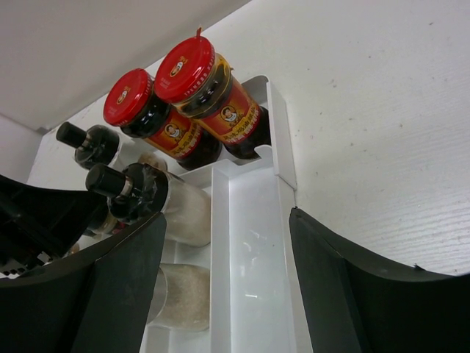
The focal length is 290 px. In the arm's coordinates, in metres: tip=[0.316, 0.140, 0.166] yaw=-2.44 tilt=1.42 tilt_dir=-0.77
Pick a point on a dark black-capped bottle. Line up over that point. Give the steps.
Dark black-capped bottle: at (139, 191)
Where the gripper would land: (323, 268)
Offset right in the picture ~ -0.113 m
Offset up in the picture ~ 0.060 m
Picture right, in the arm's axes = (cos(yaw), sin(yaw)) = (cos(-2.44), sin(-2.44)) = (-0.764, -0.645)
Picture up, in the arm's axes = (-sin(yaw), cos(yaw)) = (0.645, -0.764)
Move = offset right * picture right + offset up * picture up = -0.113 * (-0.764, -0.645) + 0.060 * (0.645, -0.764) = (0.125, 0.027) m
New position = tip + move = (0.316, 0.140) + (0.125, 0.027) = (0.441, 0.167) m
Length of the move = sqrt(0.125**2 + 0.027**2) = 0.128 m
Lined up already (within 0.02 m)? 0.128 >= 0.02, so no
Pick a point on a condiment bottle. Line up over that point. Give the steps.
Condiment bottle: at (194, 80)
Where the gripper would land: (323, 268)
Offset right in the picture ~ -0.036 m
Offset up in the picture ~ 0.129 m
Picture right, in the arm's axes = (cos(yaw), sin(yaw)) = (cos(-2.44), sin(-2.44)) = (-0.764, -0.645)
Picture up, in the arm's axes = (-sin(yaw), cos(yaw)) = (0.645, -0.764)
Move = offset right * picture right + offset up * picture up = -0.036 * (-0.764, -0.645) + 0.129 * (0.645, -0.764) = (0.111, -0.075) m
New position = tip + move = (0.316, 0.140) + (0.111, -0.075) = (0.427, 0.065) m
Length of the move = sqrt(0.111**2 + (-0.075)**2) = 0.134 m
Lined up already (within 0.02 m)? 0.134 >= 0.02, so no
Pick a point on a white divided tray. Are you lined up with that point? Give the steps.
White divided tray: at (257, 308)
Where the gripper would land: (323, 268)
Offset right in the picture ~ -0.068 m
Offset up in the picture ~ -0.028 m
Picture right, in the arm's axes = (cos(yaw), sin(yaw)) = (cos(-2.44), sin(-2.44)) = (-0.764, -0.645)
Picture up, in the arm's axes = (-sin(yaw), cos(yaw)) = (0.645, -0.764)
Move = offset right * picture right + offset up * picture up = -0.068 * (-0.764, -0.645) + (-0.028) * (0.645, -0.764) = (0.034, 0.065) m
New position = tip + move = (0.316, 0.140) + (0.034, 0.065) = (0.350, 0.205) m
Length of the move = sqrt(0.034**2 + 0.065**2) = 0.073 m
Lined up (within 0.02 m)? 0.073 >= 0.02, so no
